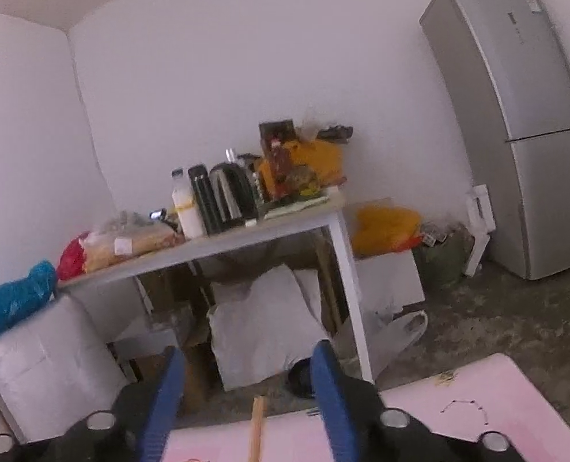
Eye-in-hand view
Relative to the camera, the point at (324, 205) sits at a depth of 949 mm.
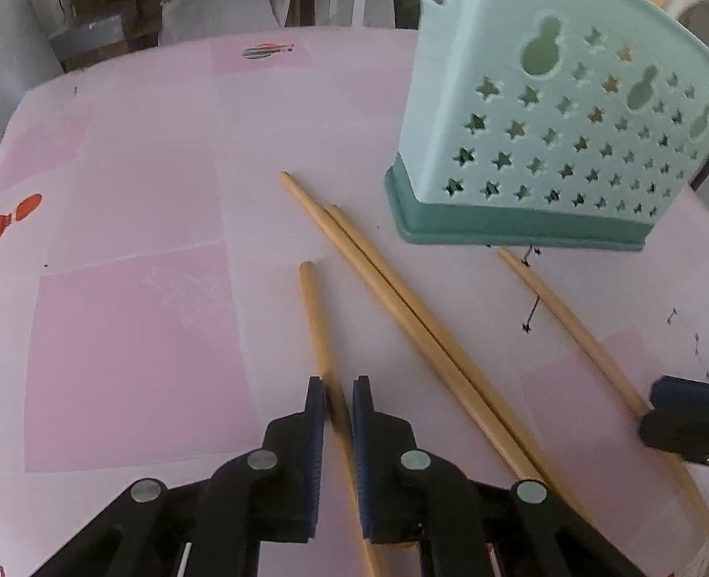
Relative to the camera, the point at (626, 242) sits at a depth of 196 mm.
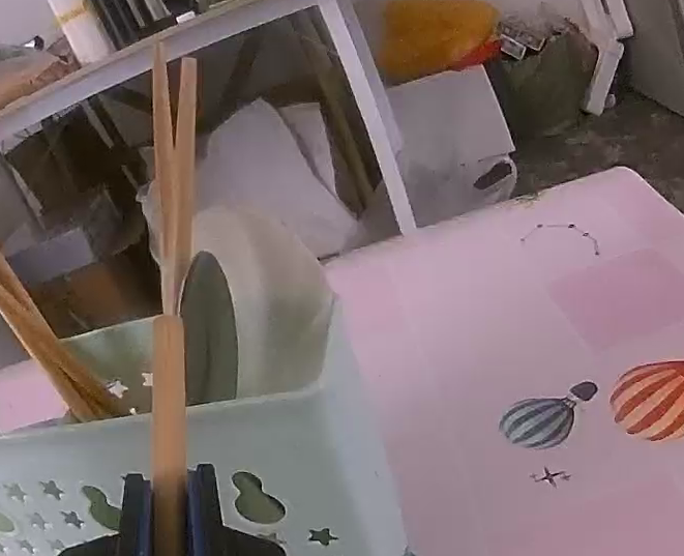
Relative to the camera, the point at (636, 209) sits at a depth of 482 mm.
